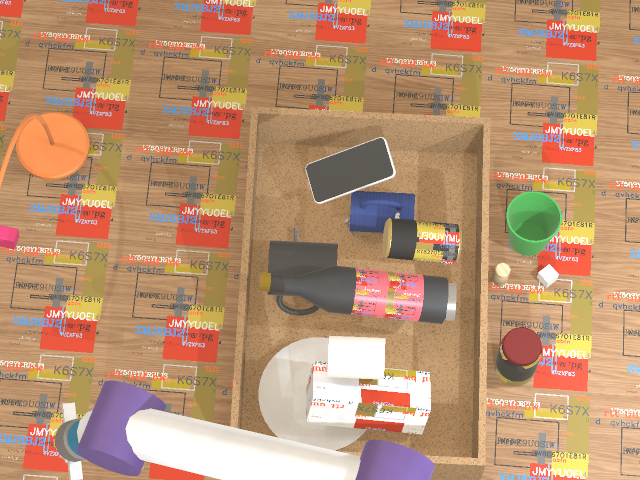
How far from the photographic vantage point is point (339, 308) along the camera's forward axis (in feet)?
10.10

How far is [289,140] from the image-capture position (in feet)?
10.87

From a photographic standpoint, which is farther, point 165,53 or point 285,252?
point 165,53

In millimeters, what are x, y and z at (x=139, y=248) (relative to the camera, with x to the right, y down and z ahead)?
(-305, 14, 3256)

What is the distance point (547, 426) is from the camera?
3.15m

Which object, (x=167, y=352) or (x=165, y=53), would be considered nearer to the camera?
(x=167, y=352)

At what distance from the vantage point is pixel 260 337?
319.5 centimetres

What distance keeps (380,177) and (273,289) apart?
0.923 feet

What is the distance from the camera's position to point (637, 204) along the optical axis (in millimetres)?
3297

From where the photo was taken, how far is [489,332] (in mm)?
3206

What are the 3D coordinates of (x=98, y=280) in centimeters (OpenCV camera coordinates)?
(-37.1, 6.8, 323.3)

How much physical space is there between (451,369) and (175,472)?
48.3 centimetres

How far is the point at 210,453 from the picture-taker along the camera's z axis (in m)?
2.58

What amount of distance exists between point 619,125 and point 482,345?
0.53m

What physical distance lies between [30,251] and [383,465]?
1.02m

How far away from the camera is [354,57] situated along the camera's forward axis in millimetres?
3398
